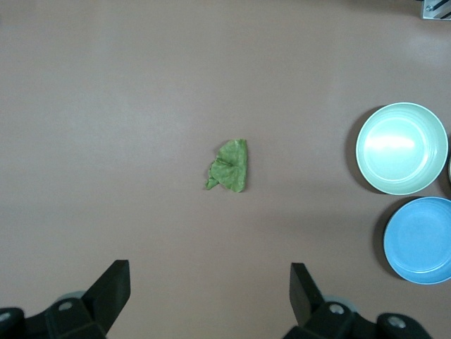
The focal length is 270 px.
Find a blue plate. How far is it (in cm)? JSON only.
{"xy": [417, 236], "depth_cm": 61.4}
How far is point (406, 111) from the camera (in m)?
0.584
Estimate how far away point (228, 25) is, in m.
0.590
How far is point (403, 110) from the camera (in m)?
0.583
